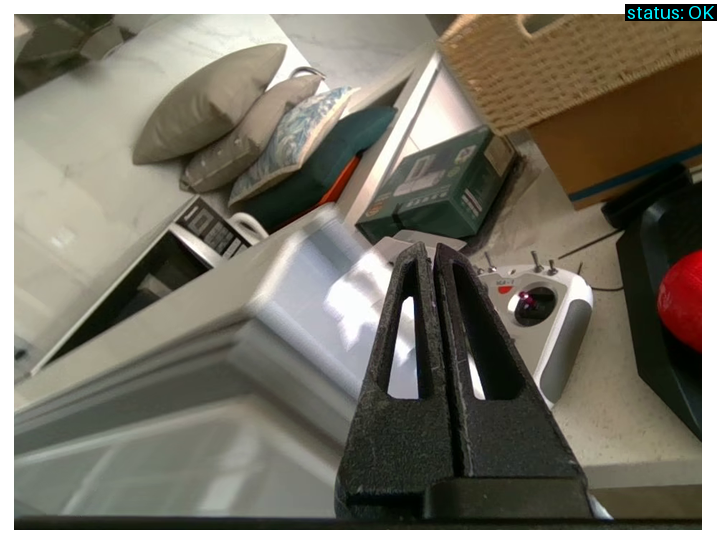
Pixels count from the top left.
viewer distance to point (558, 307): 464 millimeters
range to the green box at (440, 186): 798 millimeters
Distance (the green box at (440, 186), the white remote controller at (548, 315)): 386 millimeters
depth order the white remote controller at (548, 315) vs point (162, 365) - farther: the white remote controller at (548, 315)
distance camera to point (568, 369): 455 millimeters
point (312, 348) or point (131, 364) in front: point (312, 348)
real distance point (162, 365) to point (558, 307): 387 millimeters
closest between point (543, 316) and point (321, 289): point (321, 289)
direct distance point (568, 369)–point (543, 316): 59 millimeters
